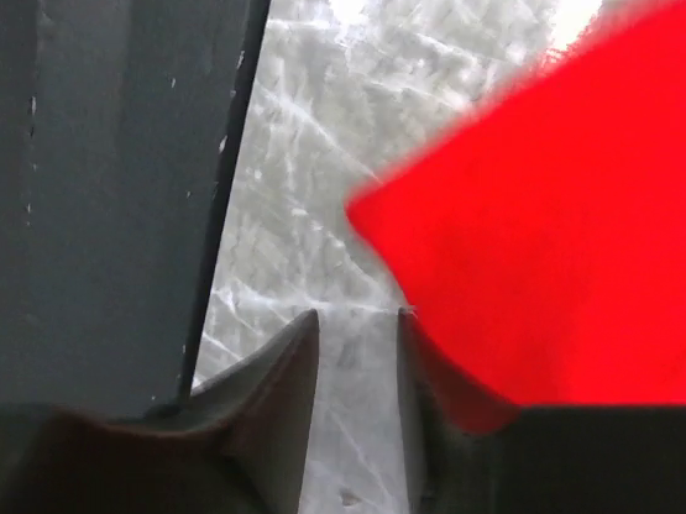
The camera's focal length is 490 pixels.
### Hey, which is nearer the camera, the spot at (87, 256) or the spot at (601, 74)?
the spot at (601, 74)

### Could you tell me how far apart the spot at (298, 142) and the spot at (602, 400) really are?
134 mm

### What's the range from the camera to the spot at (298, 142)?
156 mm

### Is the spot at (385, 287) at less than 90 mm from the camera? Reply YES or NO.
NO

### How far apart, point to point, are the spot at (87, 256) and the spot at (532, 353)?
159 mm

